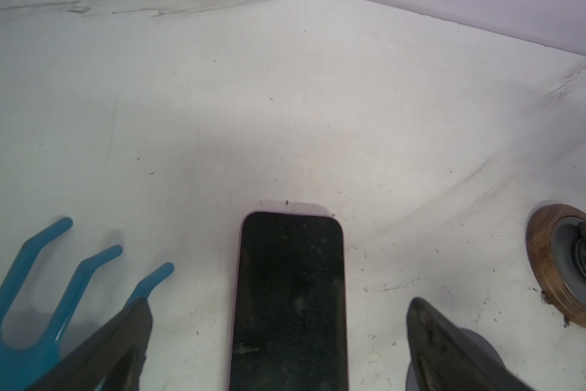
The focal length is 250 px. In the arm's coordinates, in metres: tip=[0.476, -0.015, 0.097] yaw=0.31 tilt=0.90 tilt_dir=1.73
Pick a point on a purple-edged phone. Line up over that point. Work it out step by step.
Purple-edged phone: pixel (289, 329)
Where the gripper would land: (262, 302)
Gap right in the image ≈ 0.017 m
Gap up in the image ≈ -0.014 m
Image right, in the arm's axes = (cos(yaw), sin(yaw)) = (cos(0.31), sin(0.31)) = (0.952, 0.305)
Image up, in the arm's axes = (-sin(yaw), cos(yaw)) = (-0.305, 0.952)
Move = gap right × image right + gap up × image up = 0.017 × (0.952, 0.305) + (-0.014) × (-0.305, 0.952) = (0.020, -0.008) m
Target = tip + move = (0.476, -0.015) + (0.020, -0.008) = (0.496, -0.023) m
Length of the move = √(0.020² + (-0.008)²) = 0.022 m
Already lined up (within 0.02 m)? 0.022 ≥ 0.02, so no
